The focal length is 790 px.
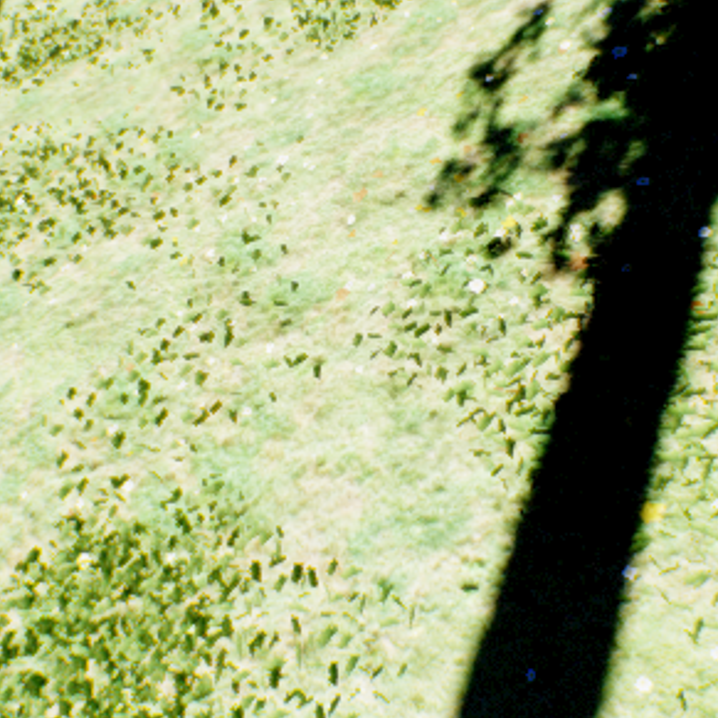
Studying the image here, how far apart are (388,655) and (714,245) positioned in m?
2.78

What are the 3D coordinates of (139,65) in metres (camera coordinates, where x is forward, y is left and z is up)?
(9.14, 2.64, 3.55)

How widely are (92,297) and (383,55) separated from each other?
336cm

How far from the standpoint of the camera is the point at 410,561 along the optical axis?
164 inches

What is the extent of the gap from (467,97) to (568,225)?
175cm

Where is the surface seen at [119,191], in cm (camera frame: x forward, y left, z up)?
(766, 237, 169)

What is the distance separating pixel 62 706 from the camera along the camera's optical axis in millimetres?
4572

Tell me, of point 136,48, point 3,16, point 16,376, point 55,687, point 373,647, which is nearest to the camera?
point 373,647

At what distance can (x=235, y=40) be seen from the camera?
840 cm

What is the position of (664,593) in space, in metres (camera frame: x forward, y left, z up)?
(3.55, -1.33, -0.99)

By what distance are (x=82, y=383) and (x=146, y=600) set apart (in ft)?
6.96

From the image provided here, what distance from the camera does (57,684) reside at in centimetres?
470

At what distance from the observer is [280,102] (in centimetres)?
725

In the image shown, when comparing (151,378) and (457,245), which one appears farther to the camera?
(151,378)

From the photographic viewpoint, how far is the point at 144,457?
17.9ft

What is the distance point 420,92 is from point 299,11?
8.41ft

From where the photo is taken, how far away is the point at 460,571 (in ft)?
13.2

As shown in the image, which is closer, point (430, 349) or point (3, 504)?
point (430, 349)

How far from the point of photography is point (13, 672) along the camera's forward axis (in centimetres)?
494

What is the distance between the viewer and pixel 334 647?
4.11 m

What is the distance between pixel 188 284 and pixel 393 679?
11.7 feet

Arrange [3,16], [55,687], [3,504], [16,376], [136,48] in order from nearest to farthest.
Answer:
1. [55,687]
2. [3,504]
3. [16,376]
4. [136,48]
5. [3,16]

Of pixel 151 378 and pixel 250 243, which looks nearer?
pixel 151 378
